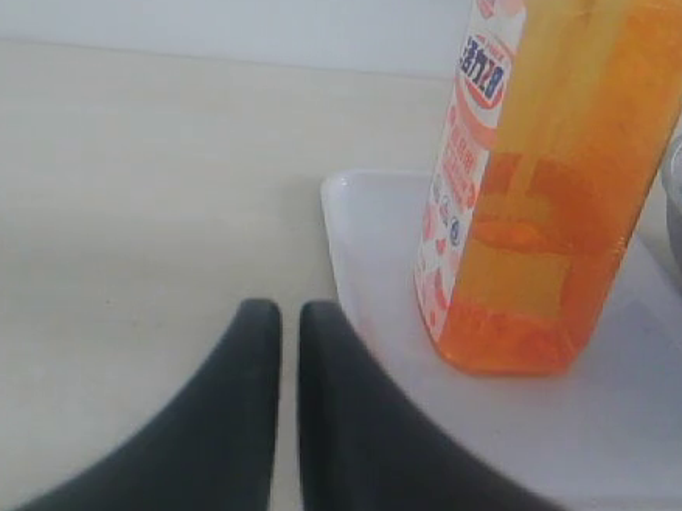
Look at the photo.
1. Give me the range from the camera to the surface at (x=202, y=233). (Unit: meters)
0.437 m from the camera.
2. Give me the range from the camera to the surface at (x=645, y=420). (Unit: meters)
0.372 m from the camera.
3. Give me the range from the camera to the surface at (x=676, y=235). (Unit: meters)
0.415 m from the camera.
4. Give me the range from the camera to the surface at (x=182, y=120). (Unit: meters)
0.538 m from the camera.
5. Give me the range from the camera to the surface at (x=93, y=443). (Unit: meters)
0.319 m from the camera.
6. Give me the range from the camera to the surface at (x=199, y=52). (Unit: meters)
0.628 m from the camera.
